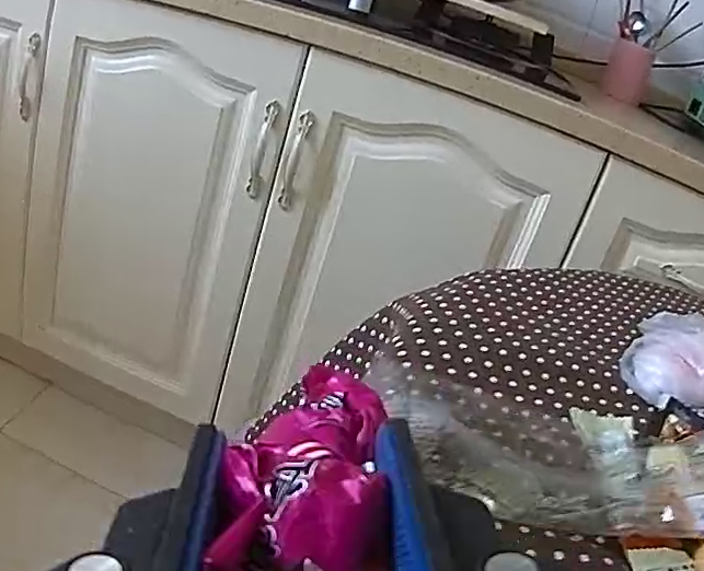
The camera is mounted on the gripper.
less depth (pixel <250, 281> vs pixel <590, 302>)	pixel <590, 302>
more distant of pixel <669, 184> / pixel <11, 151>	pixel <11, 151>
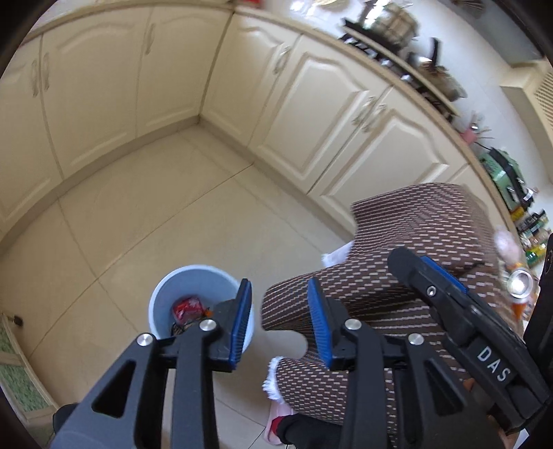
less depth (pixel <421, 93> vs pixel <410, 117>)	pixel <410, 117>
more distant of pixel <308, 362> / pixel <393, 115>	pixel <393, 115>
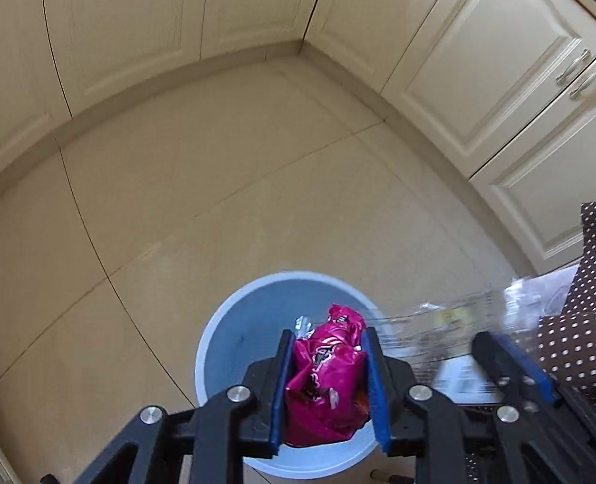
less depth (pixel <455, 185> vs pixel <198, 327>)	pixel <198, 327>
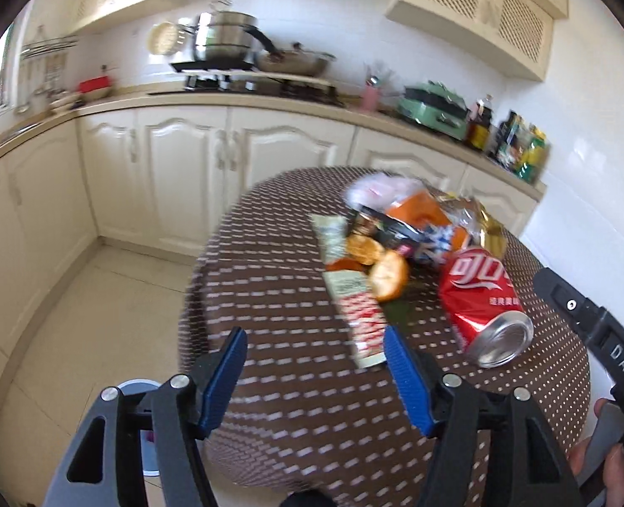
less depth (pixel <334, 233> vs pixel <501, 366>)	pixel <501, 366>
